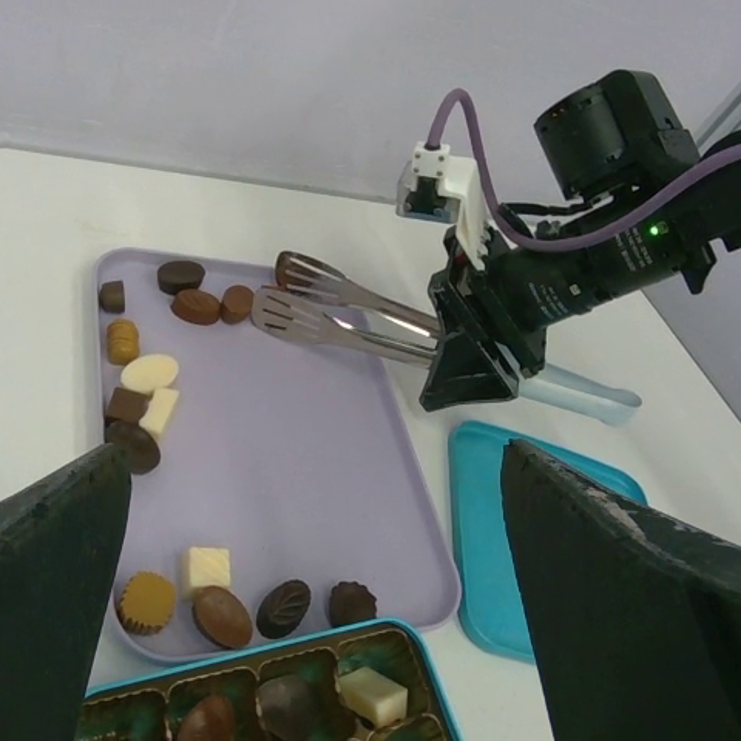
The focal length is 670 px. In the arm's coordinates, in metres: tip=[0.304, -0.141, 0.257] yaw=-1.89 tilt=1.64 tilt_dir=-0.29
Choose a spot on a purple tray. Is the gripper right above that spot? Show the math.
Purple tray: pixel (286, 485)
Going straight down, the gripper lands at: (144, 722)
Offset right in the picture ≈ 0.070 m
Offset up in the picture ≈ 0.159 m
Picture right, in the arm's axes = (cos(yaw), sin(yaw)) = (cos(-1.89), sin(-1.89)) = (-0.314, -0.949)
Picture up, in the arm's axes = (-sin(yaw), cos(yaw)) = (0.949, -0.314)
Move = offset right × picture right + offset up × picture up = 0.070 × (-0.314, -0.949) + 0.159 × (0.949, -0.314) = (0.129, -0.116) m
New position = tip + move = (0.304, -0.141) + (0.129, -0.116) = (0.433, -0.257) m
Distance to move = √(0.129² + (-0.116)²) = 0.173 m
Lined up (within 0.02 m)? 0.173 ≥ 0.02, so no
